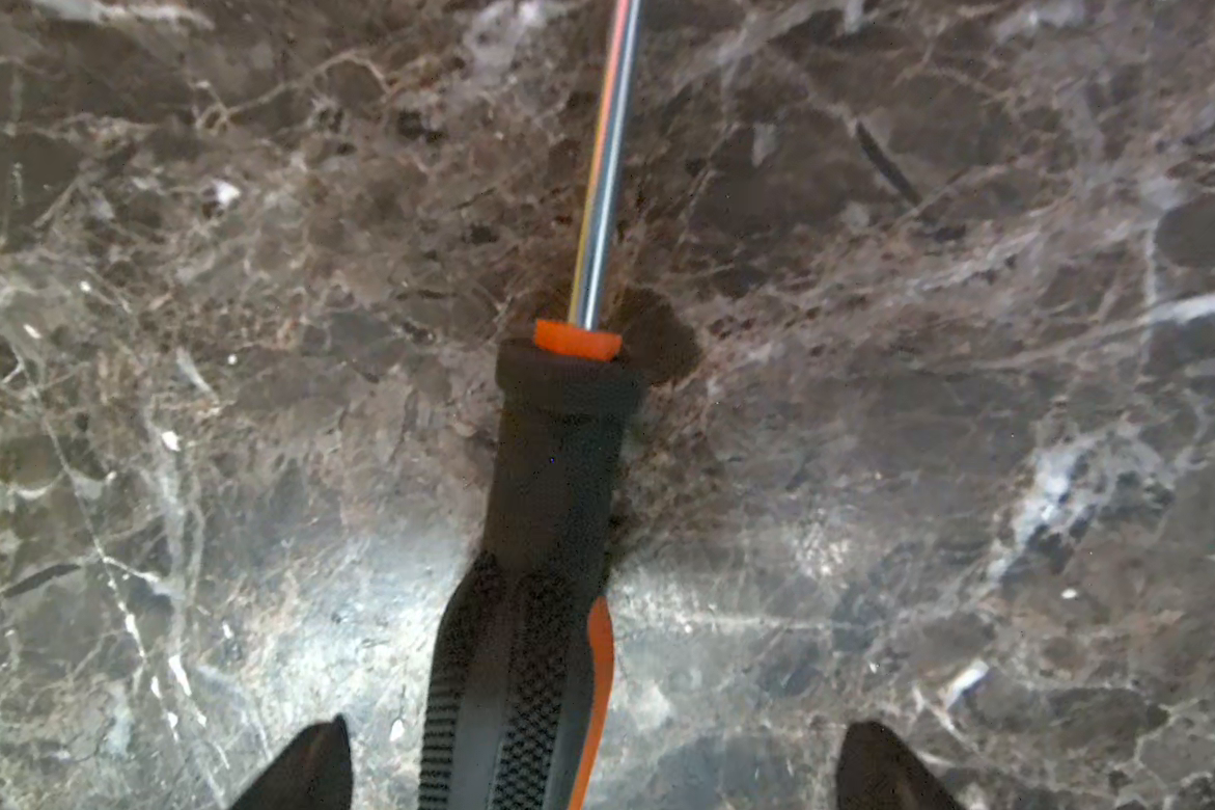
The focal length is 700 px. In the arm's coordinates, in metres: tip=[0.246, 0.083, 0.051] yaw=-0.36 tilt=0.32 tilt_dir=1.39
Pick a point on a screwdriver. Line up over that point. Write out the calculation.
Screwdriver: at (518, 699)
Where the gripper would land: (586, 689)
Gap right in the image ≈ -0.010 m
Gap up in the image ≈ -0.001 m
Image right, in the arm's axes = (cos(yaw), sin(yaw)) = (cos(-0.36), sin(-0.36)) = (0.936, -0.352)
Image up, in the arm's axes = (-sin(yaw), cos(yaw)) = (0.352, 0.936)
Move = gap right × image right + gap up × image up = -0.010 × (0.936, -0.352) + (-0.001) × (0.352, 0.936) = (-0.010, 0.003) m
Target = tip + move = (0.246, 0.083) + (-0.010, 0.003) = (0.236, 0.086) m
Distance to move = √((-0.010)² + 0.003²) = 0.010 m
Lined up before moving (within 0.02 m)? 0.010 < 0.02, so yes
